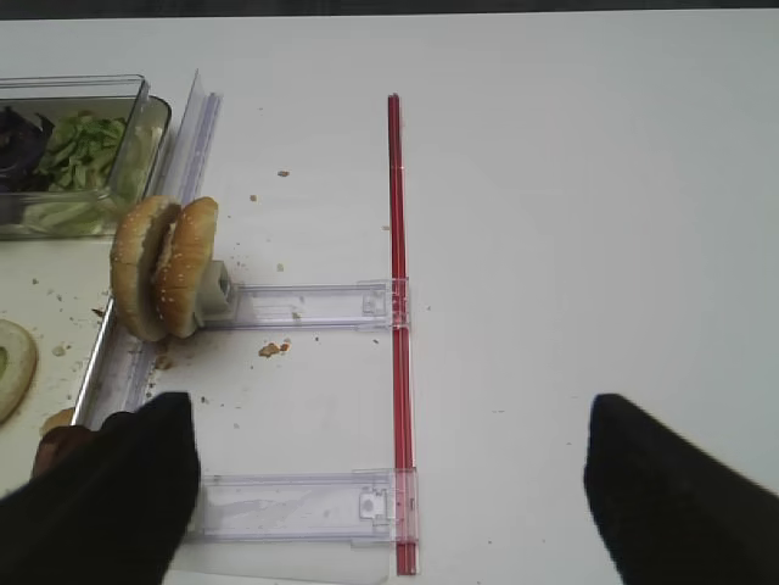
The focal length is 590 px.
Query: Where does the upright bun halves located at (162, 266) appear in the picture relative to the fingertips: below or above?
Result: above
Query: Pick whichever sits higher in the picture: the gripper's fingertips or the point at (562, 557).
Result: the gripper's fingertips
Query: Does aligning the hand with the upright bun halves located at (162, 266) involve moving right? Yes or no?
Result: no
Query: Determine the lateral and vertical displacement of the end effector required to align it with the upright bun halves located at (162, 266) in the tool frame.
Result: left by 13.0 cm, down by 4.7 cm
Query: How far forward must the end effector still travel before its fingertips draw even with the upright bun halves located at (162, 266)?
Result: 21.9 cm
